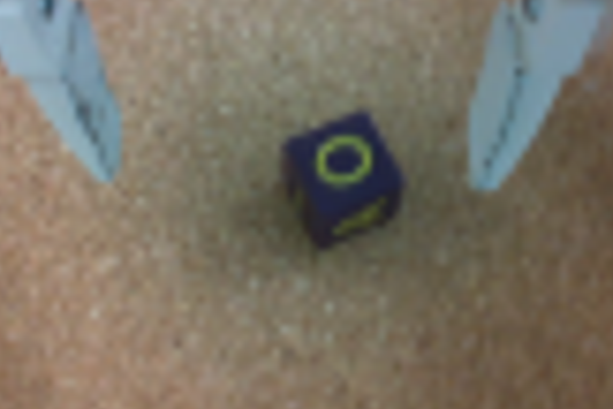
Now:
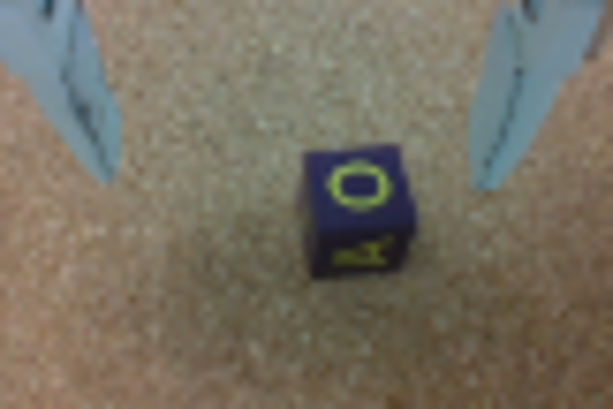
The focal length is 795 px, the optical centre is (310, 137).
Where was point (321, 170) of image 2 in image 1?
[306, 153]
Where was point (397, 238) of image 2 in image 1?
[388, 199]
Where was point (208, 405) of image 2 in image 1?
[260, 392]
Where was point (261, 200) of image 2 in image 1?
[249, 186]
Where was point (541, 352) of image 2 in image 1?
[534, 261]
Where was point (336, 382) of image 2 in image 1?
[367, 339]
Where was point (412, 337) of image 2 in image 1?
[421, 279]
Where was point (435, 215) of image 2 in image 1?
[411, 158]
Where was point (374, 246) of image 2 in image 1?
[369, 211]
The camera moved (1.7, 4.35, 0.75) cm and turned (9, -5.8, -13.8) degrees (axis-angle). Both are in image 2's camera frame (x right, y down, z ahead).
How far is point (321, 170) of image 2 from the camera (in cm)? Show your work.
In image 1: (306, 153)
Lens distortion: small
With the camera's turn undone = (306, 153) rotated by (-9, 5.8, 13.8) degrees = (368, 287)
Shift in y = 287 - 170 = 117 px
Pixels from centre = 287 - 137 = 150 px
Depth = (focal length * move down - pixels from centre * move ahead) / shift = (795 * 4.35 - 150 * 0.75) / 117 = (3458.25 - 112.5) / 117 = 3345.75 / 117 = 28.6 cm
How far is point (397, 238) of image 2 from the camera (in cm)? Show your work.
In image 1: (388, 199)
Lens distortion: small
With the camera's turn undone = (388, 199) rotated by (-9, 5.8, 13.8) degrees = (440, 356)
Shift in y = 356 - 238 = 118 px
Pixels from centre = 356 - 137 = 219 px
Depth = (focal length * move down - pixels from centre * move ahead) / shift = (795 * 4.35 - 219 * 0.75) / 118 = (3458.25 - 164.25) / 118 = 3294 / 118 = 27.9 cm
